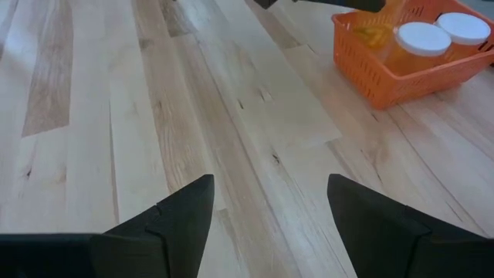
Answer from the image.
forward distance from the fingertips along the gripper's pointing direction to the white cap at 424,39 = 0.16 m
Vertical gripper aim correction toward the orange basket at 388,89 (wrist cam) = Up
Wrist-cam up/down from the gripper axis toward the white cap at 424,39 = Up
fingertips to the orange basket along approach axis = 0.14 m
the orange basket horizontal side vs hand = Right
